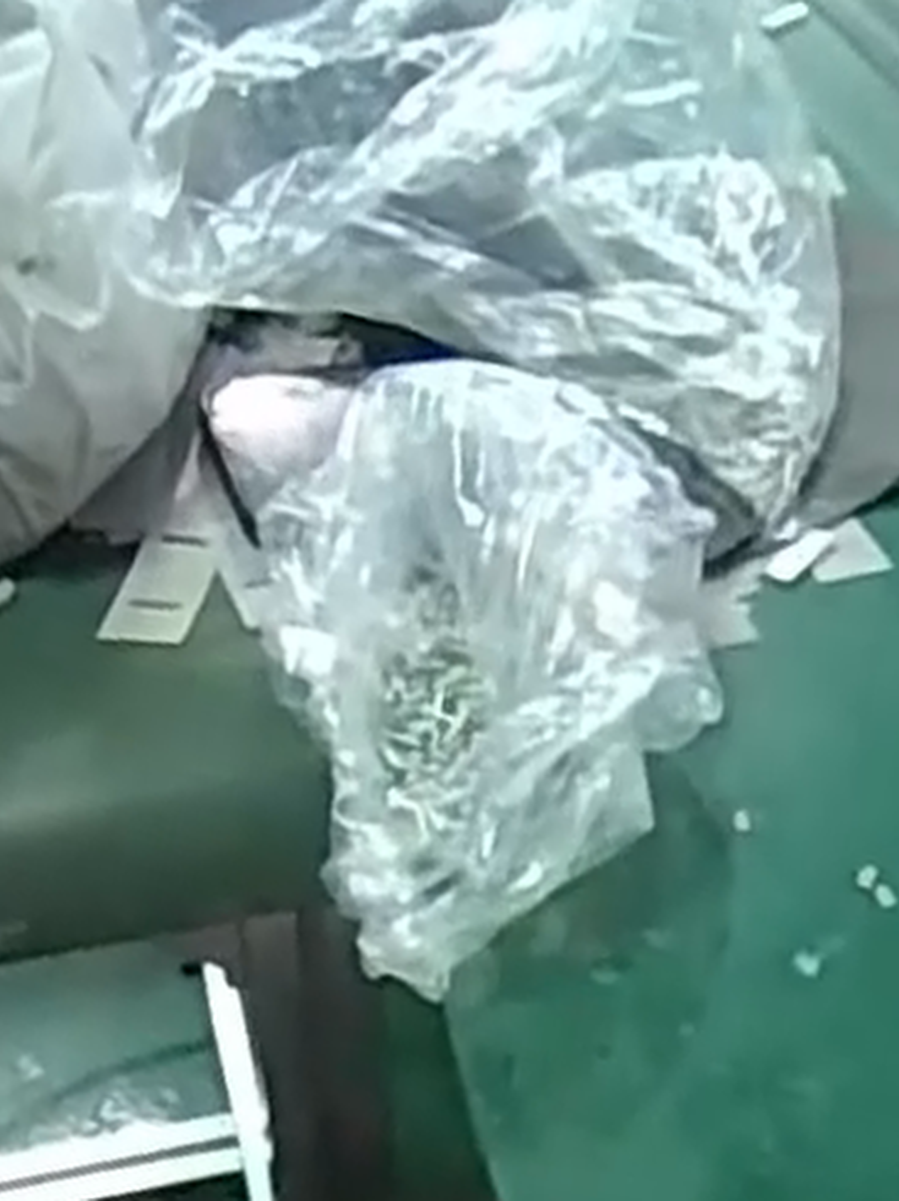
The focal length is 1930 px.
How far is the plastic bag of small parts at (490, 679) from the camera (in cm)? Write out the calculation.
Opposite edges: (431, 362), (435, 1000)
Real span ≈ 16.2 cm
Apparent span = √((435 - 431)² + (1000 - 362)²) = 638 px
Depth = focal length × real span / apparent span = 1930 × 16.2 / 638 = 49.0 cm
